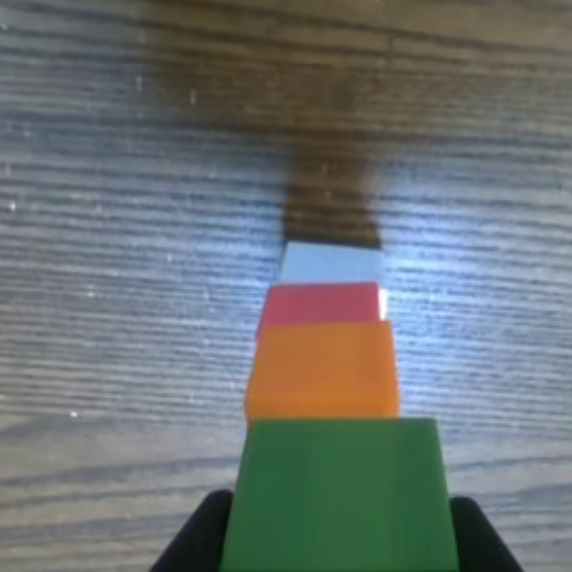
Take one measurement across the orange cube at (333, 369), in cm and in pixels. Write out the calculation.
Actual size: about 2.4 cm
Edges: (253, 371), (393, 369)
Apparent size = sqrt((393 - 253)^2 + (371 - 369)^2) = 140 px
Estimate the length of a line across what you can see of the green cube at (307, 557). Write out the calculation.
Actual size: about 2.5 cm
Edges: (224, 557), (456, 557)
Apparent size = 456 - 224 = 232 px
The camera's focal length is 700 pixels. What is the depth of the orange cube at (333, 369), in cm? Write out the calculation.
Depth = focal length * actual size / apparent size = 700 * 2.4 / 140 = 12.0 cm
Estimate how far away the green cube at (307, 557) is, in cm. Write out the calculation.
Depth = focal length * actual size / apparent size = 700 * 2.5 / 232 = 7.5 cm
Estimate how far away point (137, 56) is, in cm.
16.4
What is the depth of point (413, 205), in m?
0.18
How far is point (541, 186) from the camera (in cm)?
17.9
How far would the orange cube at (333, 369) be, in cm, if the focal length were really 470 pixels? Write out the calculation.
Depth = focal length * actual size / apparent size = 470 * 2.4 / 140 = 8.1 cm
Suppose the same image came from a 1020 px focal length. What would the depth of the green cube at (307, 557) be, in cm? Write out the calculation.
Depth = focal length * actual size / apparent size = 1020 * 2.5 / 232 = 11.0 cm
